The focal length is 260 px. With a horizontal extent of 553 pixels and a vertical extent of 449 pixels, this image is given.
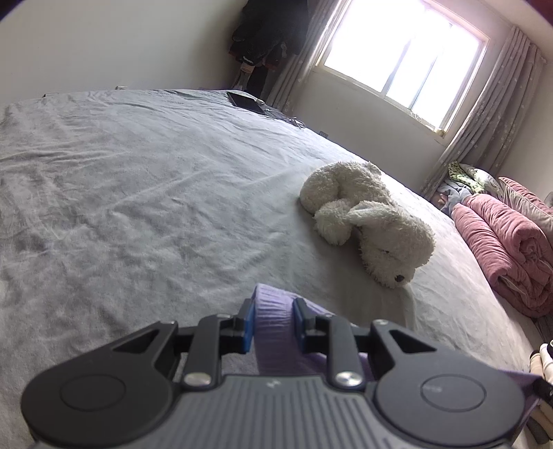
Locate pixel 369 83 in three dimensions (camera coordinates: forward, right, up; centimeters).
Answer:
(202.0, 93.6, 154.7)

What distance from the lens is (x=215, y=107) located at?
0.90m

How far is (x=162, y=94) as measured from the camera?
2.646 ft

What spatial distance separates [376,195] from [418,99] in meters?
2.33

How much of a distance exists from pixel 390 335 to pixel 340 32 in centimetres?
280.5

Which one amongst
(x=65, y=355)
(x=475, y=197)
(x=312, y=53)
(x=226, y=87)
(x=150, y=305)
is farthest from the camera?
(x=226, y=87)

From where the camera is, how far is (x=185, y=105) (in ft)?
2.57

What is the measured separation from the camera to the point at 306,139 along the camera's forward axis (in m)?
1.05

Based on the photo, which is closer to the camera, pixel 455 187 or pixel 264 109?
pixel 264 109

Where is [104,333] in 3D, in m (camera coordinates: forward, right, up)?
(0.159, -0.128, -0.069)

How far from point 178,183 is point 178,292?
0.20 meters

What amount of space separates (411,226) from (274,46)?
2114 millimetres

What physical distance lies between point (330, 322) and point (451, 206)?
6.118ft

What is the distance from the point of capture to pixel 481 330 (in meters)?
0.41

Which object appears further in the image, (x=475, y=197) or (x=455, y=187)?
(x=455, y=187)

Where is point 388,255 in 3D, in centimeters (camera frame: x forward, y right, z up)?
(37.4, 18.0, -1.9)

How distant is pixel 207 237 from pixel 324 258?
166 millimetres

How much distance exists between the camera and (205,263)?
26.4 centimetres

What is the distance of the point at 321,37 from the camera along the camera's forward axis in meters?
1.73

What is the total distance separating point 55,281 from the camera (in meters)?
0.16

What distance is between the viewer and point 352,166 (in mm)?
486

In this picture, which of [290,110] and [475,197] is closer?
[475,197]

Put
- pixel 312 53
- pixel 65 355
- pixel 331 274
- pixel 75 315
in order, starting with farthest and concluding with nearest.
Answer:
1. pixel 312 53
2. pixel 331 274
3. pixel 75 315
4. pixel 65 355
